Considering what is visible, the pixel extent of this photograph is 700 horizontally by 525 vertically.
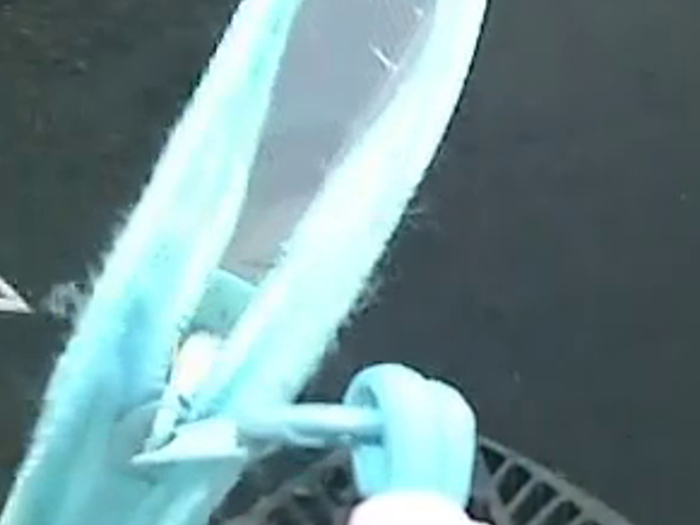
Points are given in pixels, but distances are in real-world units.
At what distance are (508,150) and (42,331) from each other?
0.615 feet

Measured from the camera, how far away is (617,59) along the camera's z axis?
47.1cm

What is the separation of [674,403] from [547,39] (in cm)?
16.8

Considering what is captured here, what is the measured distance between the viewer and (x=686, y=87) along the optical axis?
475 mm

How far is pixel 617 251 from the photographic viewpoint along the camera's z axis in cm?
42.1

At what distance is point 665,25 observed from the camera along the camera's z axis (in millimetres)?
490

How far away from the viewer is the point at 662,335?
40.9cm

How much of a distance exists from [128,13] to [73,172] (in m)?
0.07

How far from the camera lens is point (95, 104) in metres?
0.39

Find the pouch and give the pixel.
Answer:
(313,95)

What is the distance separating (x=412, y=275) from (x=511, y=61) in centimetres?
11.6

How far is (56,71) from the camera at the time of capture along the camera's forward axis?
38.9cm

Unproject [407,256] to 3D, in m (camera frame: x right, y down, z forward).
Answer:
(0.021, -0.002, 0.394)

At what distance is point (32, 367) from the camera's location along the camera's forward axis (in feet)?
1.12

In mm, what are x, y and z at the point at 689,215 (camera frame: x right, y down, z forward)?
(141, -20, 441)
